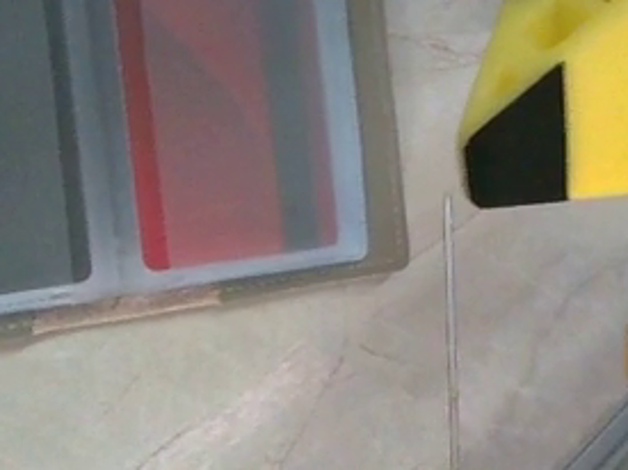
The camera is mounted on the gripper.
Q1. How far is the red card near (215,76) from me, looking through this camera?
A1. 21.5 centimeters

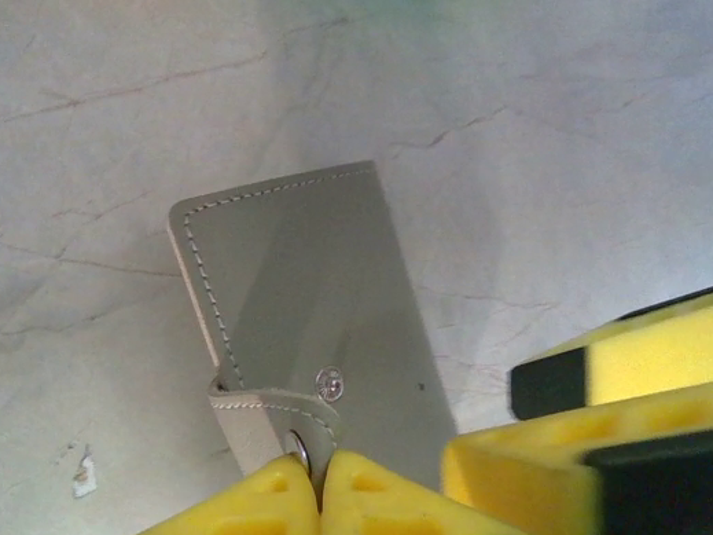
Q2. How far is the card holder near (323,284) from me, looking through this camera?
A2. 13.6 centimeters

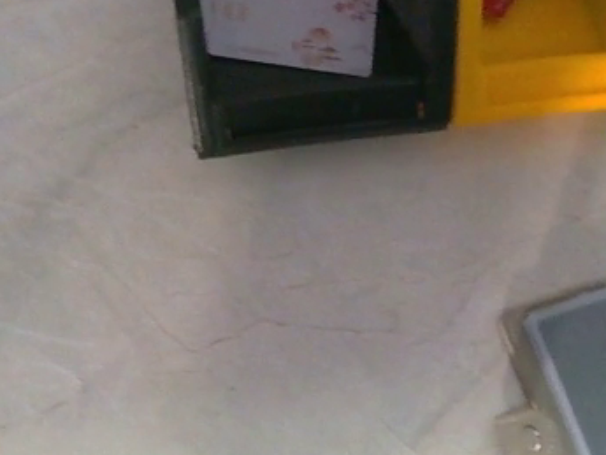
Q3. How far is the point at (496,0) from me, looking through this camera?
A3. 37.5 centimeters

